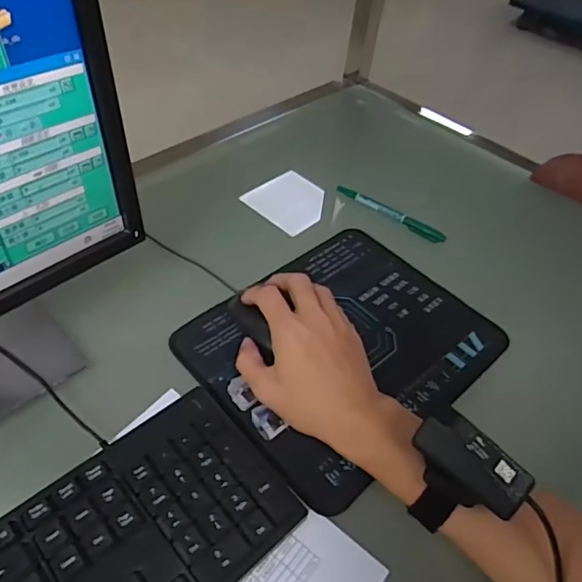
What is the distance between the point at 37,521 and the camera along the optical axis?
32.0 cm

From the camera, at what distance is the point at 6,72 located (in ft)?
0.95

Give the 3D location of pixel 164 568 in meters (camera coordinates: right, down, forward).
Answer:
(-0.077, 0.170, 0.314)

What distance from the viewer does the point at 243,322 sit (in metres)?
0.45

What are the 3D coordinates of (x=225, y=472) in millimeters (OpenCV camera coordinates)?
(-45, 125, 354)

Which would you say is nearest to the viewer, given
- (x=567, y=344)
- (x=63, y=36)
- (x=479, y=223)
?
(x=63, y=36)

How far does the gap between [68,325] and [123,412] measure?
0.314 ft

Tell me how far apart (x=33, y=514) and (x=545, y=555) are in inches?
12.29

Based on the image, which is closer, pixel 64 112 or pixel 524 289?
pixel 64 112

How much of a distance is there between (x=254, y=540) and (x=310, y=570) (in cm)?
4.4

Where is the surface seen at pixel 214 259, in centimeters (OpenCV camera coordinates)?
(-8.5, -3.5, 56.8)

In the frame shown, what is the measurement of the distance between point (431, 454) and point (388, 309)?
0.639 feet

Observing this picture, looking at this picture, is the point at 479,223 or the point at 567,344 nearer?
the point at 567,344

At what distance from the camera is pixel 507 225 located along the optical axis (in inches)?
27.70

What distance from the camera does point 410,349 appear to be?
0.47 m

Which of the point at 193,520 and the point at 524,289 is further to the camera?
the point at 524,289

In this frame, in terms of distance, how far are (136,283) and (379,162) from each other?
0.47 metres

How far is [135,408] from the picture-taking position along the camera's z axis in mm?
425

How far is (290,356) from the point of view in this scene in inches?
15.09

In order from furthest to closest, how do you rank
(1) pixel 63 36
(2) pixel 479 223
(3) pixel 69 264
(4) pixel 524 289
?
(2) pixel 479 223 > (4) pixel 524 289 > (3) pixel 69 264 > (1) pixel 63 36

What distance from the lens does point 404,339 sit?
47.2 centimetres

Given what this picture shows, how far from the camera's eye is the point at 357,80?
813 mm

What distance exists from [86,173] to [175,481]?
221mm
